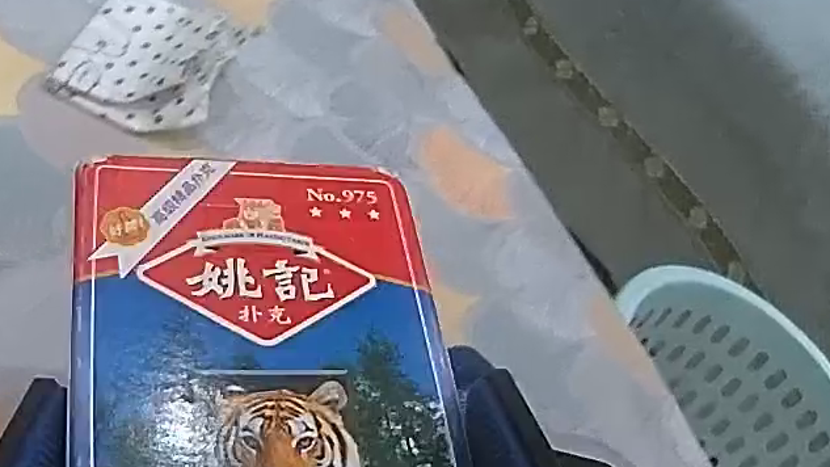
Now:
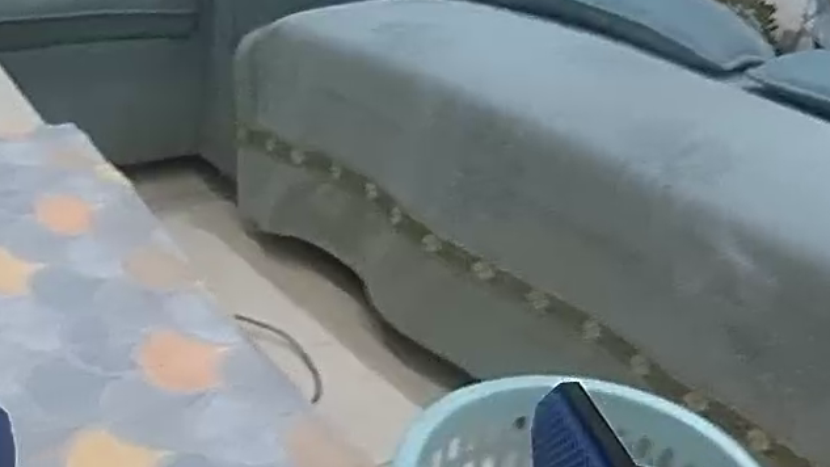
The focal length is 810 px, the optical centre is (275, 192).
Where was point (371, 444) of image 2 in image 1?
hidden
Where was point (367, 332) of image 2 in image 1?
hidden
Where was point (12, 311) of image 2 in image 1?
[255, 48]
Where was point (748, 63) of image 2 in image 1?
out of view
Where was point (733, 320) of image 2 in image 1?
out of view
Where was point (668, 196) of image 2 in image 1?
[829, 128]
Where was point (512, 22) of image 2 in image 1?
out of view
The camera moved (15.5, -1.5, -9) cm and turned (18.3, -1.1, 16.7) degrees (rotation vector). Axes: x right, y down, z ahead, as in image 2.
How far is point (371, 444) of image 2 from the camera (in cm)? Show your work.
Same point in image 1: hidden, so can't triangulate
Estimated depth ~ 97.6 cm
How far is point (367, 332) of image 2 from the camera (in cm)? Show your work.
Same point in image 1: hidden, so can't triangulate
Estimated depth ~ 119.7 cm
